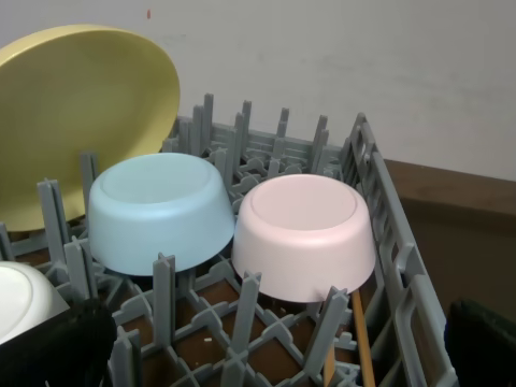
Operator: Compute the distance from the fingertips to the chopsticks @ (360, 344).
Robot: 19.6cm.
